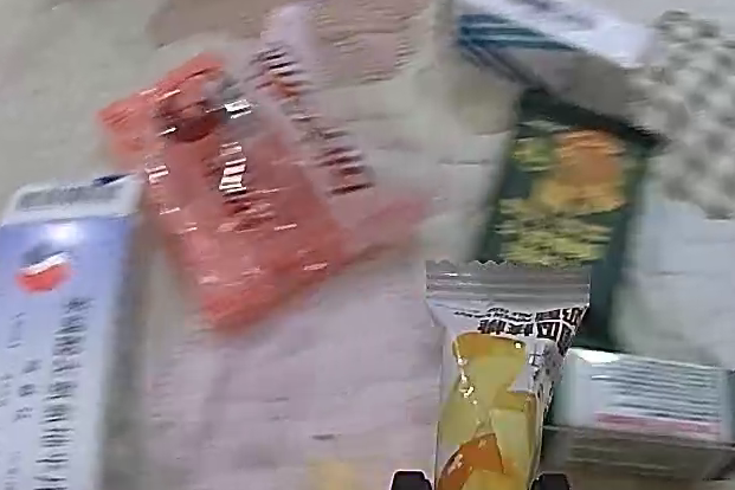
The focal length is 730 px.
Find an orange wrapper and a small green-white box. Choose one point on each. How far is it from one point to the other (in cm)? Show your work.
Orange wrapper: at (240, 202), depth: about 19.8 cm
Small green-white box: at (655, 410), depth: about 17.6 cm
Difference across the image: about 12.4 cm
Depth difference = 19.8 - 17.6 = 2.2 cm
Total distance = sqrt(difference across the image^2 + depth difference^2) = sqrt(12.4^2 + 2.2^2) = 12.6 cm
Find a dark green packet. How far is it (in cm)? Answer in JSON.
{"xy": [566, 214], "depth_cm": 21.3}
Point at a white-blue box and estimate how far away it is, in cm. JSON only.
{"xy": [39, 404], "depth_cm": 15.7}
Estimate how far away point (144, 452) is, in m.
0.174
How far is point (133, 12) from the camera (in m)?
0.259
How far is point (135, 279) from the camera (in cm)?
19.8
